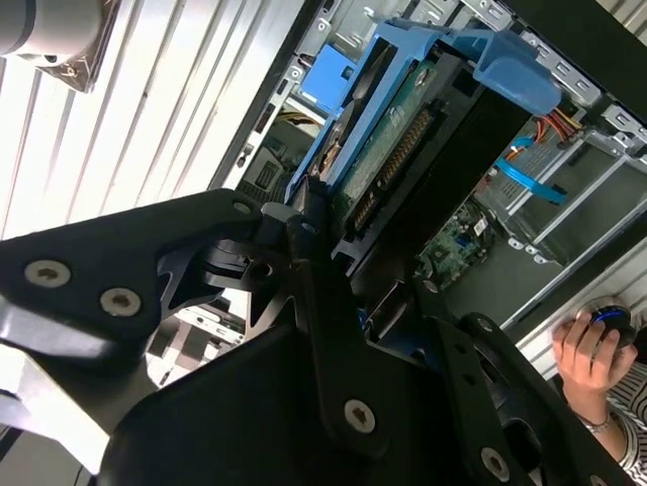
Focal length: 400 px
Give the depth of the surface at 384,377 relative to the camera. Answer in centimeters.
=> Looks like 8.1cm.
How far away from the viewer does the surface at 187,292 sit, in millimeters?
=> 101mm.
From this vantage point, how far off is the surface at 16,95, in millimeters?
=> Somewhere near 491mm.
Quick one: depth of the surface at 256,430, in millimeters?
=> Approximately 62mm.
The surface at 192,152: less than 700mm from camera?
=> yes
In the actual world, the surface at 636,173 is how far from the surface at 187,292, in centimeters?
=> They're about 44.7cm apart.
